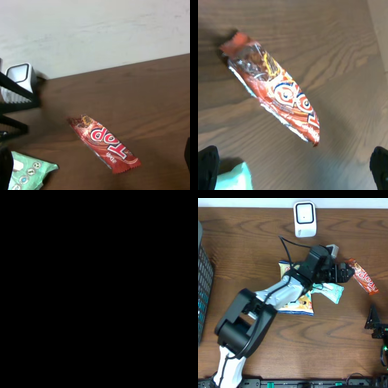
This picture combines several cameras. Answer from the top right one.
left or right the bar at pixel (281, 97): Left.
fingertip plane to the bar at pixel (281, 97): 10.7 centimetres.
